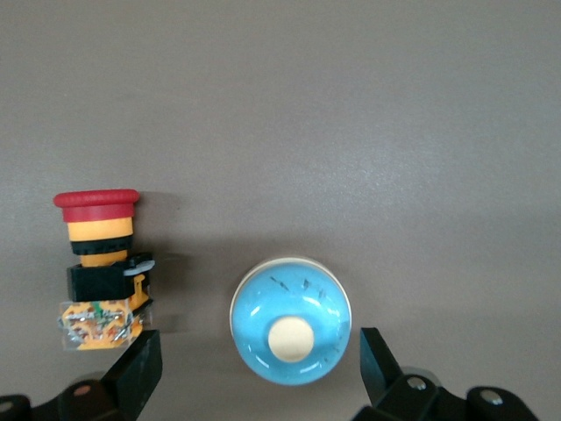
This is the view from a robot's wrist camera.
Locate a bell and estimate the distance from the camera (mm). (292, 321), 151 mm
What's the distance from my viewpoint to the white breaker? Not visible
